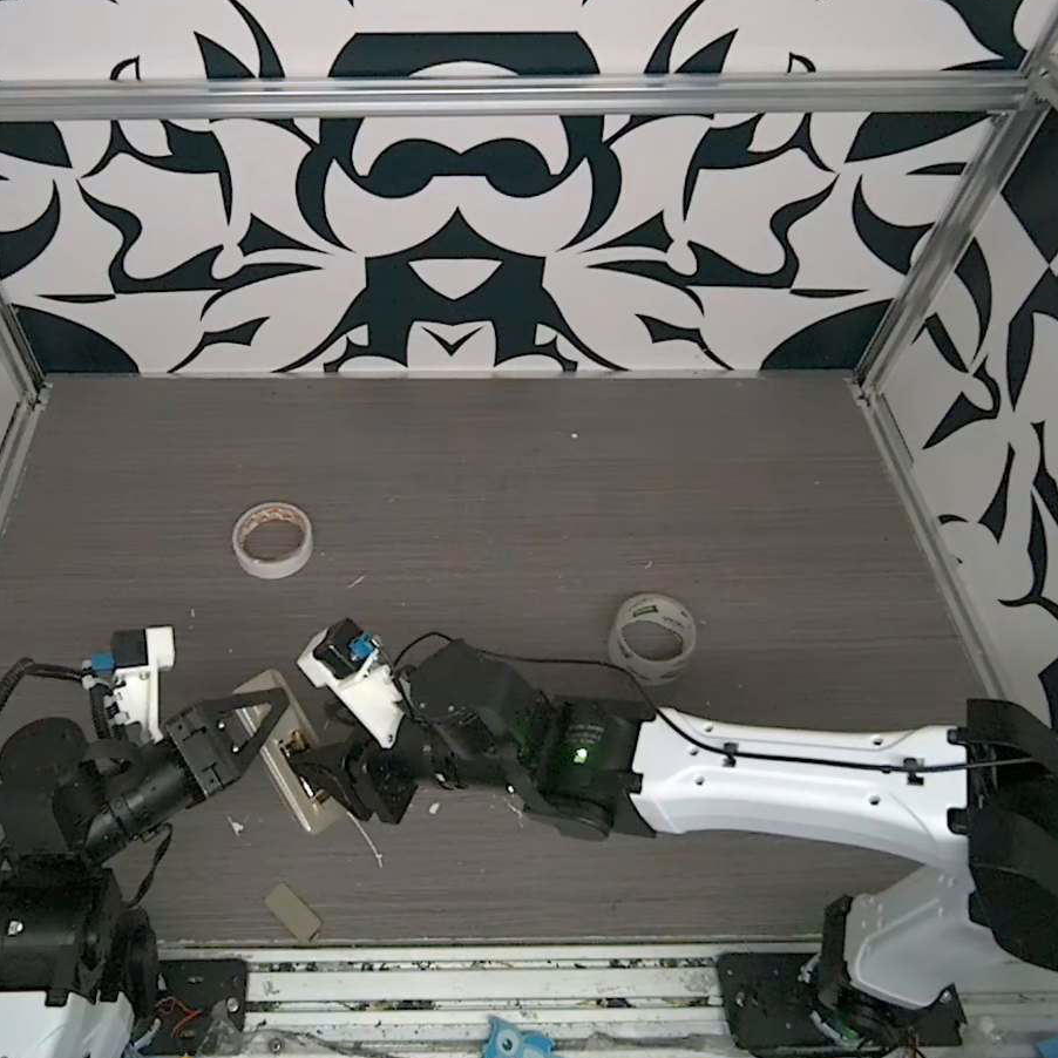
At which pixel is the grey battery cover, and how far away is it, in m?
(280, 900), 0.811 m
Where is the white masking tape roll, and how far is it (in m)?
(271, 540), 1.052 m
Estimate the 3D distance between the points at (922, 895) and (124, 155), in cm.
101.3
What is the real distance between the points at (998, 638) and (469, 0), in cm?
91.9
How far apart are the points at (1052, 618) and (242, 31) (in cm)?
104.3
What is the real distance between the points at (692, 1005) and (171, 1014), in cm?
44.1
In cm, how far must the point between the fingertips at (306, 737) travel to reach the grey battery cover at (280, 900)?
19.5
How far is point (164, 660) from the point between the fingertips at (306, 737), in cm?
13.1
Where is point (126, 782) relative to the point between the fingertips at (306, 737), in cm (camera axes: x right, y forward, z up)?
-12.1, -8.2, -0.8
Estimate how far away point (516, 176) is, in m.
1.044
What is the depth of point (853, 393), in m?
1.244
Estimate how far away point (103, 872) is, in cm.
60.3
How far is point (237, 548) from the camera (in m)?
1.030
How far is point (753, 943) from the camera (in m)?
0.790
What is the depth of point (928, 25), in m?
0.911
